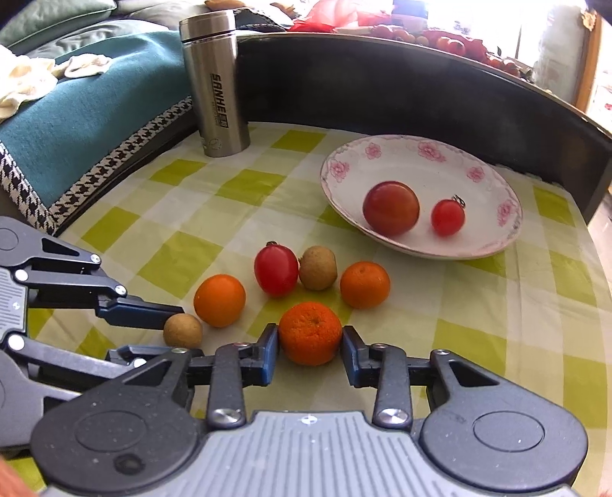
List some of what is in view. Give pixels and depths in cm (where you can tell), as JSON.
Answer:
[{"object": "steel flask", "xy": [215, 83], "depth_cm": 25.9}, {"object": "checked tablecloth", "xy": [497, 305], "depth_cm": 17.5}, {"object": "teal cushion", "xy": [76, 125]}]

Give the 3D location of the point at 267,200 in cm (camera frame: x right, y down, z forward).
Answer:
(-3.9, -6.2, 26.4)

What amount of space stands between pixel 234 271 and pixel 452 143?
0.306 meters

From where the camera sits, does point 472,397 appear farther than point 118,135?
No

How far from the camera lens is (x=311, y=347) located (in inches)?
5.09

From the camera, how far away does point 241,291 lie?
17.2 cm

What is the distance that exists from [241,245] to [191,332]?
9.2 cm

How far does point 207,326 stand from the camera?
177 mm

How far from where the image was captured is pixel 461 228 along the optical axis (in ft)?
0.715

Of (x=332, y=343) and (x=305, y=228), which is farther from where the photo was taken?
(x=305, y=228)

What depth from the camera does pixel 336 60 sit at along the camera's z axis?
0.284 metres

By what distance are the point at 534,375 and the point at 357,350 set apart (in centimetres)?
14.0

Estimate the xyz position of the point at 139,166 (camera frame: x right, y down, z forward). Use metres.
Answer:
(-0.241, -0.140, 0.337)

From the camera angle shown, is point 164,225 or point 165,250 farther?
point 164,225

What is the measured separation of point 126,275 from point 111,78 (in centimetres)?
26.3

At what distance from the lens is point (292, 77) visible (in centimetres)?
32.2

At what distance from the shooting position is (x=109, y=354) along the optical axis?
106 mm

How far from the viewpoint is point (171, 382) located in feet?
0.215
